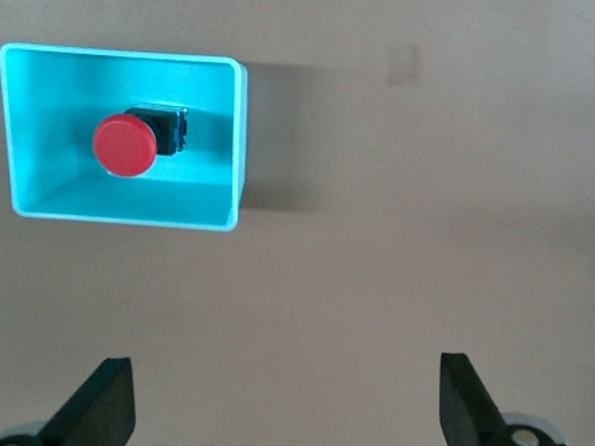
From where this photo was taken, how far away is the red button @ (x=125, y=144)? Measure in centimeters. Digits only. 31.7
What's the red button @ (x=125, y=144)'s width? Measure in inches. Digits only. 1.5
